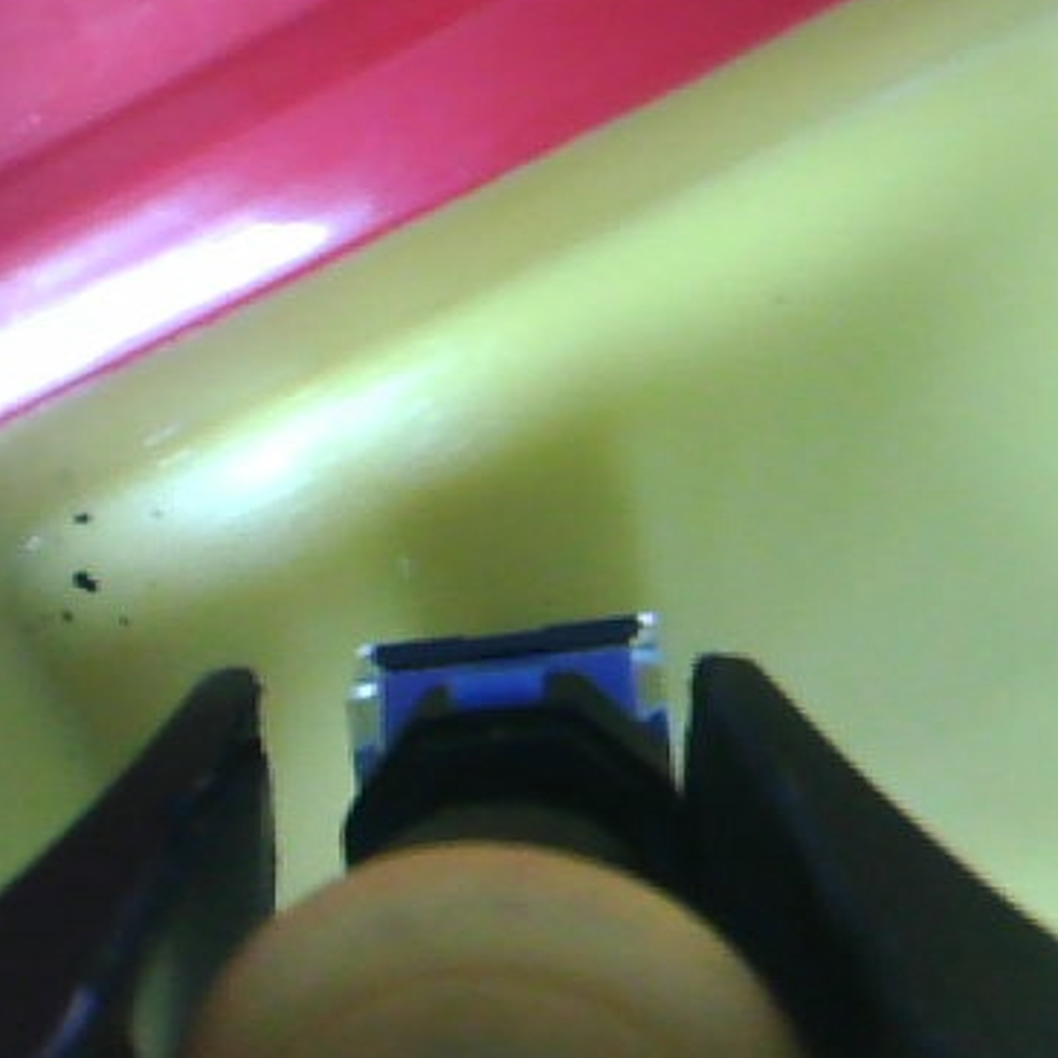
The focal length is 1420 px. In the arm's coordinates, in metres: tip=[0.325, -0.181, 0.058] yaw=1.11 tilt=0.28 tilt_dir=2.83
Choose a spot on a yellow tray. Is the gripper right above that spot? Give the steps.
Yellow tray: at (949, 360)
Going straight down, the gripper lands at: (508, 778)
Gap right in the picture ≈ 0.047 m
Gap up in the picture ≈ 0.030 m
Picture right, in the arm's axes = (cos(yaw), sin(yaw)) = (cos(1.11), sin(1.11)) = (0.445, 0.896)
Picture up, in the arm's axes = (-sin(yaw), cos(yaw)) = (-0.896, 0.445)
Move = gap right × picture right + gap up × picture up = 0.047 × (0.445, 0.896) + 0.030 × (-0.896, 0.445) = (-0.006, 0.055) m
Target = tip + move = (0.325, -0.181) + (-0.006, 0.055) = (0.319, -0.126) m
Length of the move = √((-0.006)² + 0.055²) = 0.055 m
Lined up (within 0.02 m)? 0.055 ≥ 0.02, so no
